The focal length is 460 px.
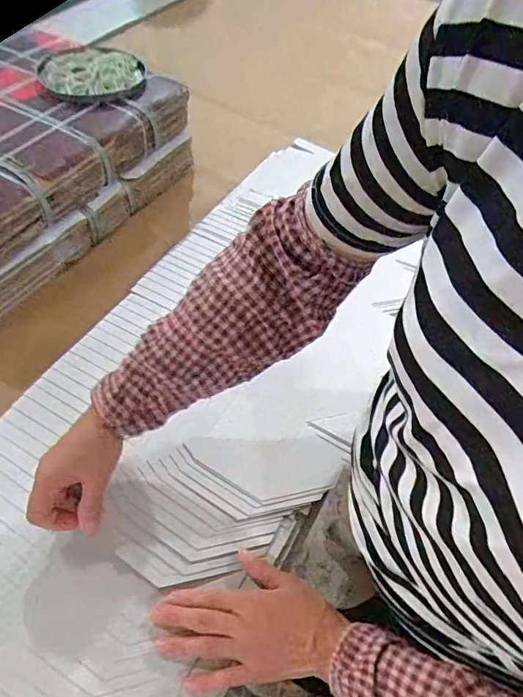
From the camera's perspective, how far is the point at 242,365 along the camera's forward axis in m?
0.438

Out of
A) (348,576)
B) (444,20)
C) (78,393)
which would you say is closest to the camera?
(444,20)

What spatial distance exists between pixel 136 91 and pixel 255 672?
0.809m

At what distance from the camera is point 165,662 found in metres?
0.410

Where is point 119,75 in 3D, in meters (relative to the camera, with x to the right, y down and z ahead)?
(-0.236, -0.454, 0.770)

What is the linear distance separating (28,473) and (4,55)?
2.546 ft

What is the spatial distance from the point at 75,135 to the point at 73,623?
63.8cm

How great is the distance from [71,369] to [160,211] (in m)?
0.371

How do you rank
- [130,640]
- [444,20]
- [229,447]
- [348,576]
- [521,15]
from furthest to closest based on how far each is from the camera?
[348,576] > [229,447] > [130,640] > [444,20] > [521,15]

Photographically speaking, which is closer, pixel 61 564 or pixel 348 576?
pixel 61 564

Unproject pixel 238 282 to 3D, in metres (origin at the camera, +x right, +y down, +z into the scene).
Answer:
(-0.020, -0.058, 0.405)

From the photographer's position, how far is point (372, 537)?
388mm

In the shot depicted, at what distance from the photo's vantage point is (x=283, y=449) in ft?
1.786

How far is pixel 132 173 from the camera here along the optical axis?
76.0cm

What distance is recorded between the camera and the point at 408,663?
13.79 inches

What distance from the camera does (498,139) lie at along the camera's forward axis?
0.206 metres

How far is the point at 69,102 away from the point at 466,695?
857 millimetres

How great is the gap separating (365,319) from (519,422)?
526 mm

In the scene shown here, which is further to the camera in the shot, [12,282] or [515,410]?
[12,282]

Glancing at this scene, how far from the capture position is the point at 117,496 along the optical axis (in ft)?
1.556

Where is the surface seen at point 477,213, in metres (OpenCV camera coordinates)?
(0.103, -0.064, 0.220)

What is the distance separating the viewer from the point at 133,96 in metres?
0.747
